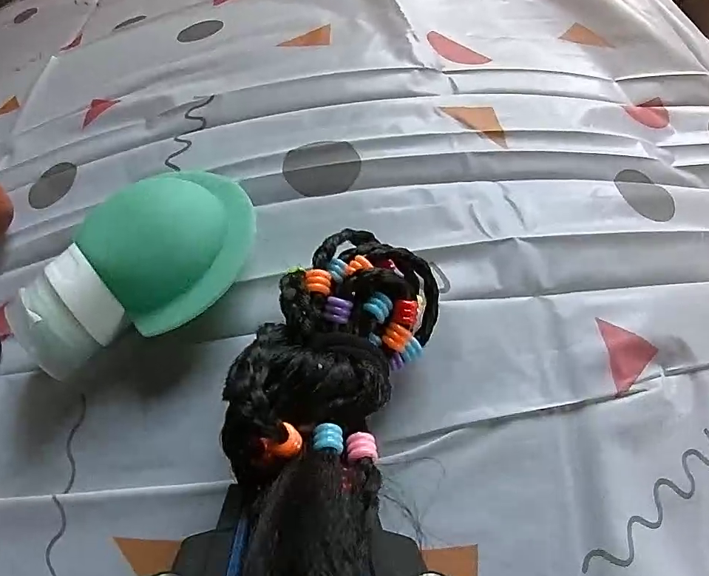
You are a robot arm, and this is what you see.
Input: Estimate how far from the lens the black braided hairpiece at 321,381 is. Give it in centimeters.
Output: around 10.1 cm
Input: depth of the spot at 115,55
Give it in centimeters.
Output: around 25.5 cm
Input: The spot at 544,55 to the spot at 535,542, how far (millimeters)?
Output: around 240 mm
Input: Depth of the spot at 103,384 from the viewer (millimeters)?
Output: around 137 mm
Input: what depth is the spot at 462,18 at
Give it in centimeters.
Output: around 23.6 cm
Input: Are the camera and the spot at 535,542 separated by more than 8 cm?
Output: yes
